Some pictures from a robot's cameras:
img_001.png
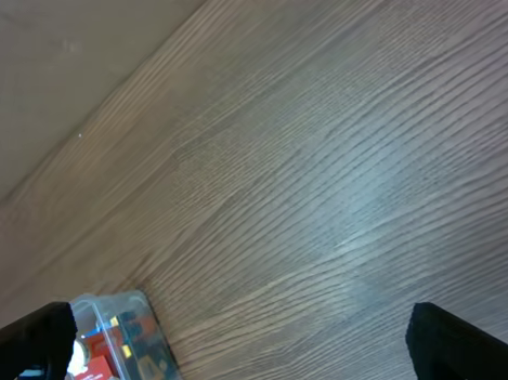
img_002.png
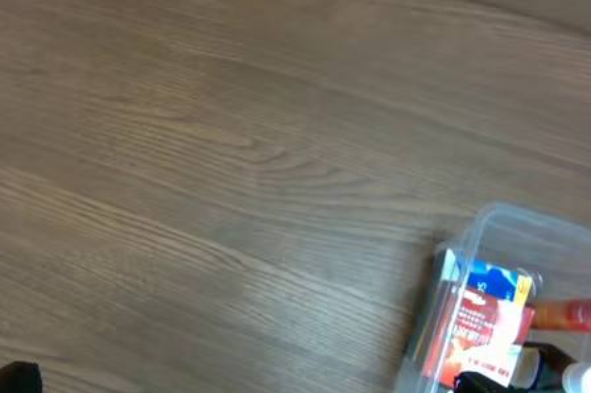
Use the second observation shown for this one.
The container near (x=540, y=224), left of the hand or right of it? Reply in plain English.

Pretty sure it's right.

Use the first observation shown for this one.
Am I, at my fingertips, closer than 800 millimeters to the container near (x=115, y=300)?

Yes.

